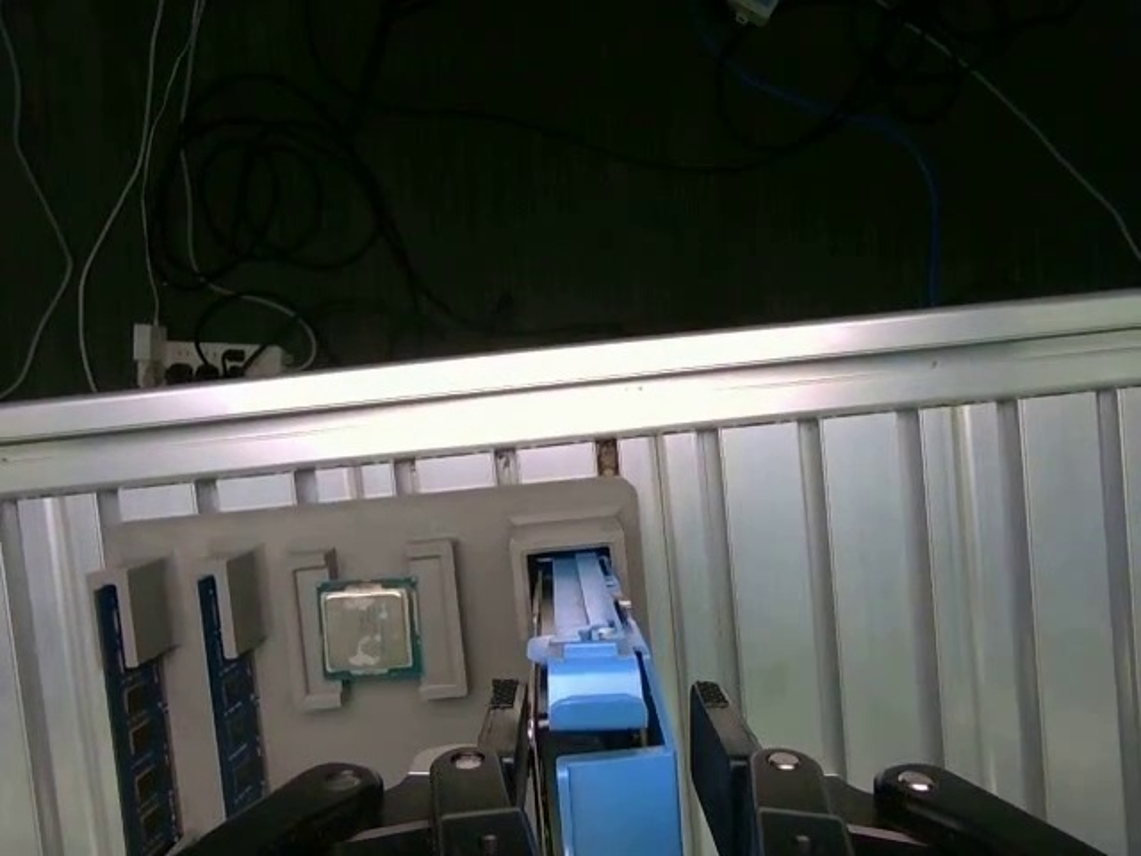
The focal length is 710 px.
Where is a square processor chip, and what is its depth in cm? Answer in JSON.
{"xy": [369, 641], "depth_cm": 25.9}
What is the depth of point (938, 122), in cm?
109.4
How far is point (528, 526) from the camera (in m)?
0.259
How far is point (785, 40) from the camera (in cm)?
108.5
